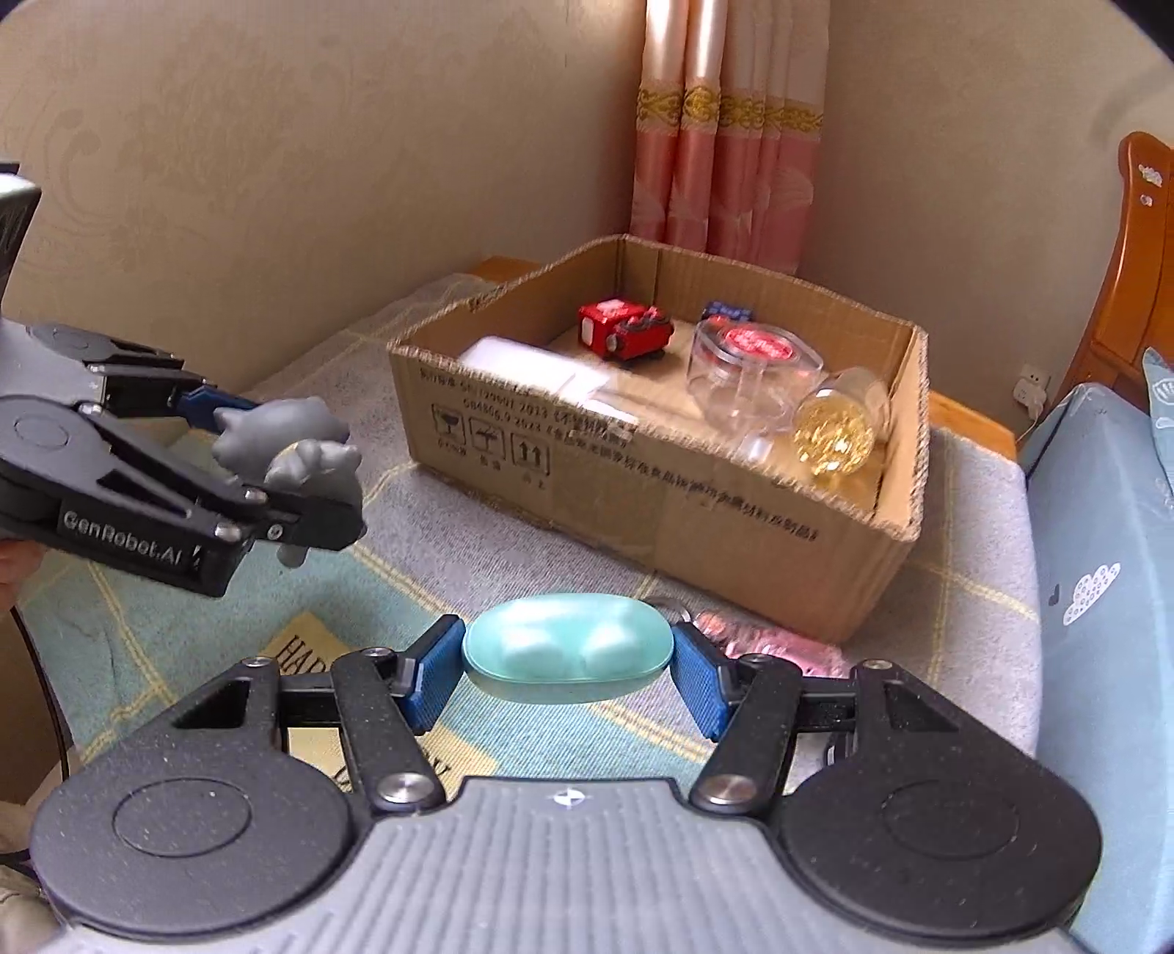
> Tell me how far into the scene the red toy car sits, measured from the camera. Use millimetres.
It's roughly 347 mm from the lens.
> What's the distance from my viewpoint to the box at 654,492 (millimetres)?
Its depth is about 221 mm.
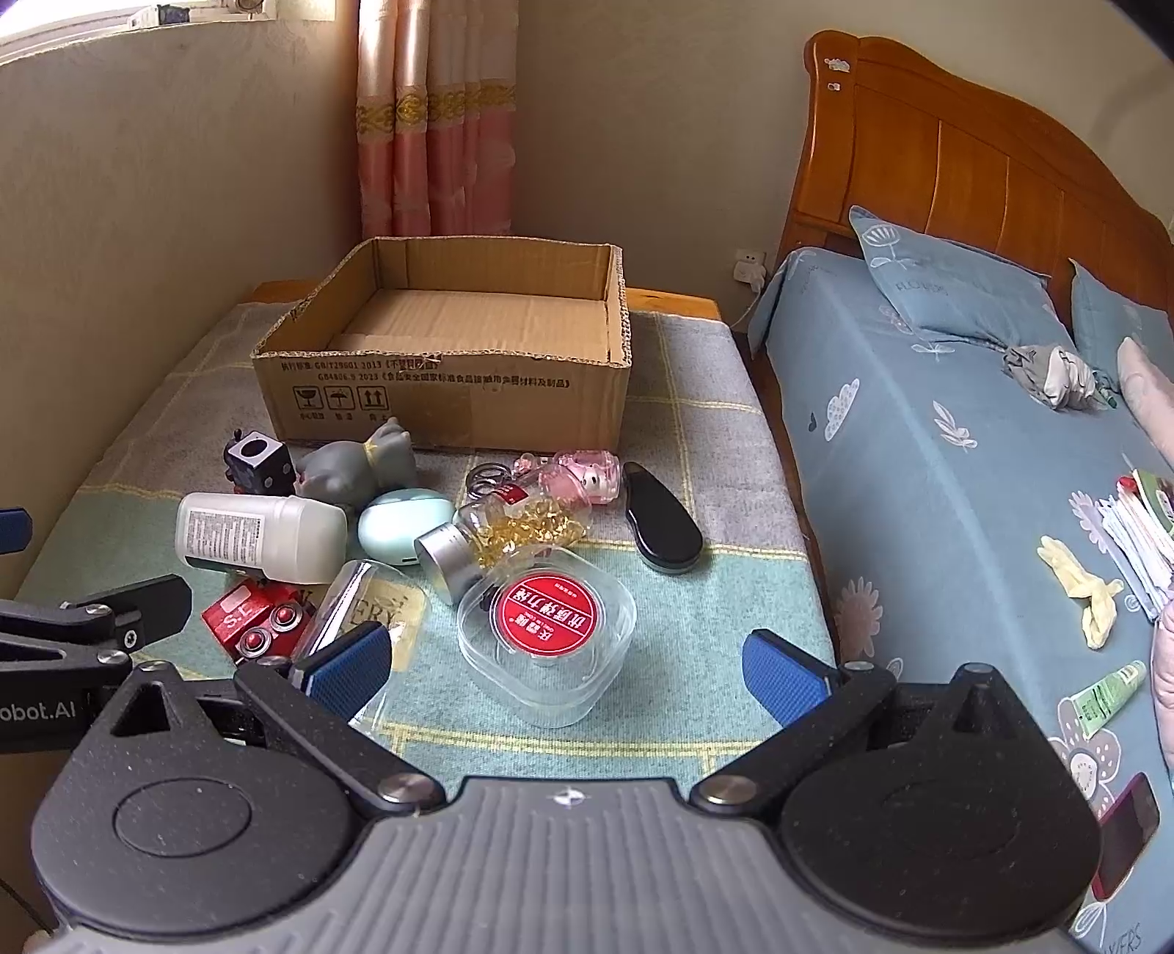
> Tell me how far into the scene the red label at 544,614 sits, measured from the camera. Use millimetres.
It's roughly 245 mm from the lens.
> What's the distance from my viewpoint to the cardboard box at 507,382 (millimetres)?
Its depth is about 331 mm.
